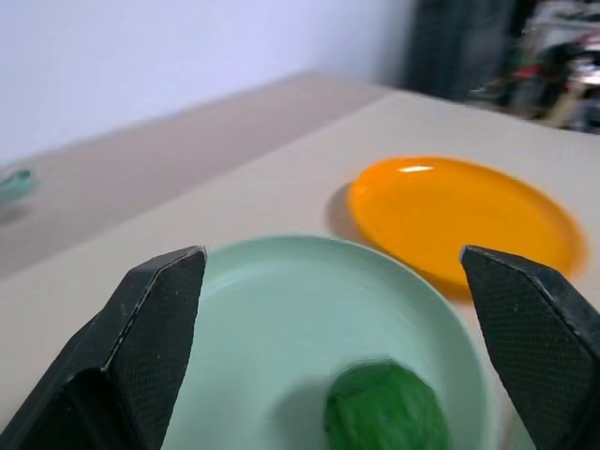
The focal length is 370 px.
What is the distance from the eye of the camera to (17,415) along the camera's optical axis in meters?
0.053

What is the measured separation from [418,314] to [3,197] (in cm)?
36.6

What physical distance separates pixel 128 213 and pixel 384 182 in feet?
0.818

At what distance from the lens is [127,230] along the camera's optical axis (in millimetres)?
314

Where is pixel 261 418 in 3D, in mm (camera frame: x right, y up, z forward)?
(-20, -97, 184)

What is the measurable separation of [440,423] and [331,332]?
87mm

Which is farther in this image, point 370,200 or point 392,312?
point 370,200

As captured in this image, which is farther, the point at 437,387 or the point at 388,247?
the point at 388,247

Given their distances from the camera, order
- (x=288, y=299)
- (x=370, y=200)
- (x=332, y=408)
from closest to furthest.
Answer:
(x=332, y=408), (x=288, y=299), (x=370, y=200)

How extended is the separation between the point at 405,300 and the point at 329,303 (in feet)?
0.165

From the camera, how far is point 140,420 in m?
0.063

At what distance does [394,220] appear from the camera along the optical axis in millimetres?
331

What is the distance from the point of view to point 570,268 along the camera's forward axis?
10.63 inches

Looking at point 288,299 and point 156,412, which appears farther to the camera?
point 288,299

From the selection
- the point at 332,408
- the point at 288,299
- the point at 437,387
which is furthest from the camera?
the point at 288,299

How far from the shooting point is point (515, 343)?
0.078 meters

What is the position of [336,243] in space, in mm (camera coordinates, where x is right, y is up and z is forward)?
(27, -13, 279)

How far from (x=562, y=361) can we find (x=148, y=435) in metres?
0.075

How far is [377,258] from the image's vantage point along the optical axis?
0.872ft

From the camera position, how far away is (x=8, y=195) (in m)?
0.332

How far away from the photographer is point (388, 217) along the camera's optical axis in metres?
0.334

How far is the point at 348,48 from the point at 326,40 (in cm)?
7.9

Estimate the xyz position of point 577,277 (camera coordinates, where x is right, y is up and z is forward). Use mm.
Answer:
(221, -40, 291)
